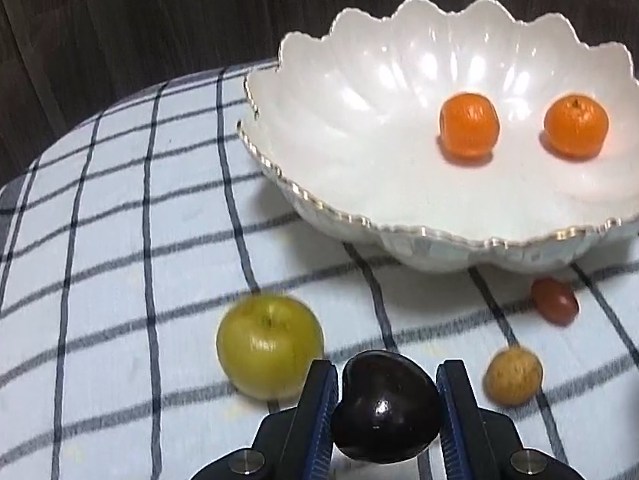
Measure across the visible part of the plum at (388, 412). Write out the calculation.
Physical span ≈ 2.7 cm
Edge pixels: (376, 463), (402, 355)
Span in pixels = √((402 - 376)² + (463 - 355)²) = 111 px
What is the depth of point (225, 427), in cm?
20.0
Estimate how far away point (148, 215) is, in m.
0.294
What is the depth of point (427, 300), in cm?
24.8
